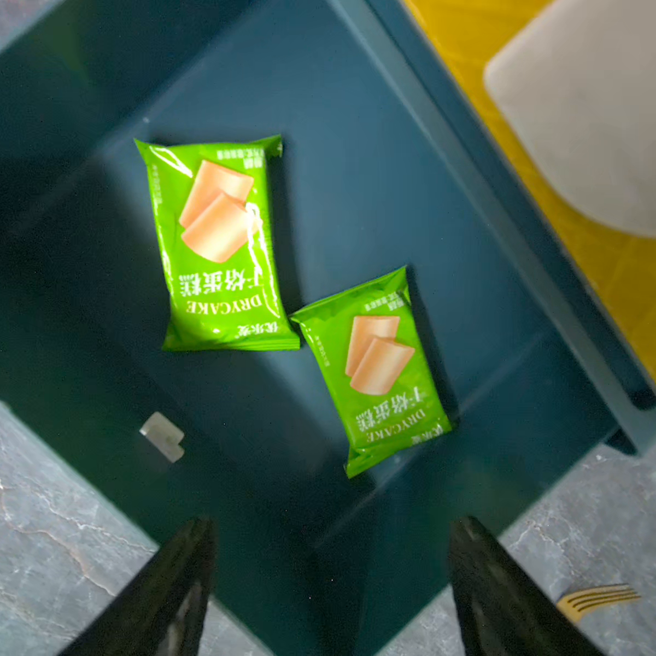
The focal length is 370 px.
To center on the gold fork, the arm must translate right.
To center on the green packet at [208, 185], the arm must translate left.
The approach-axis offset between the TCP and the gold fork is 0.115m.
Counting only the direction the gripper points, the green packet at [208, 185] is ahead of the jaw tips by 0.127m.
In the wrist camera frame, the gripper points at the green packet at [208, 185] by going up.
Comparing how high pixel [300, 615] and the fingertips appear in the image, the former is lower.
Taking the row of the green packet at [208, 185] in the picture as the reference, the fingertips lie below it.
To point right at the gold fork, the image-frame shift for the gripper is down.
